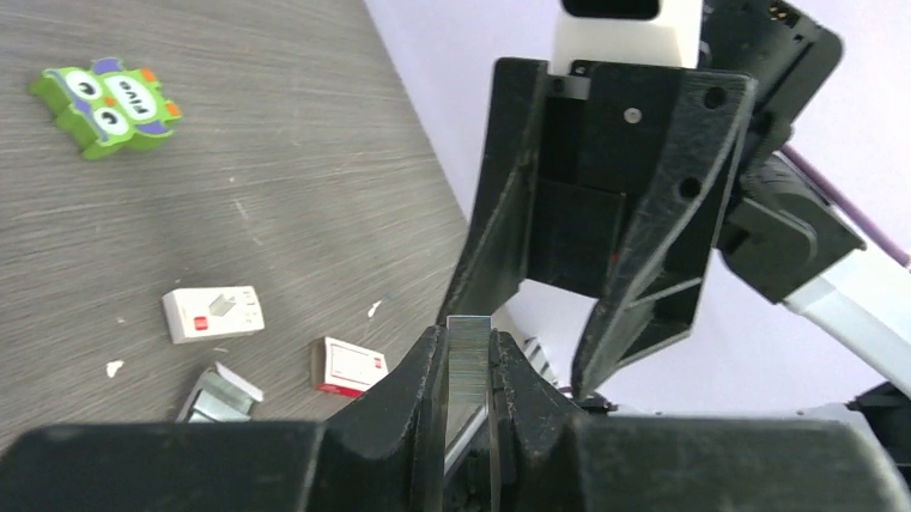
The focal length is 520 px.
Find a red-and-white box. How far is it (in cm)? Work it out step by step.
Location: (348, 366)
Opposite edges: (341, 394), (355, 346)
Apparent size = √((355 - 341)² + (394 - 346)²) = 50 px
Real size ≈ 4.0 cm
Depth = focal length · real size / apparent size = 520 · 4.0 / 50 = 41.6 cm
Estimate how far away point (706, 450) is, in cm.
3.3
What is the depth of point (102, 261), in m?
0.29
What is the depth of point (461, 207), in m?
0.76
